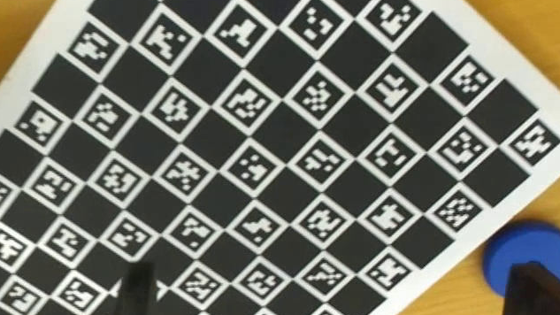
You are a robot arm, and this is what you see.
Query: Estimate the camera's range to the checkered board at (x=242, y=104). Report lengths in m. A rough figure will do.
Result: 0.26 m, roughly.
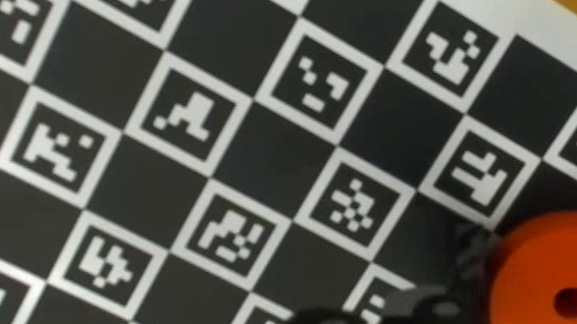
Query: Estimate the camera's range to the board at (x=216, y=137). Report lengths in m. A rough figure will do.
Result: 0.16 m, roughly.
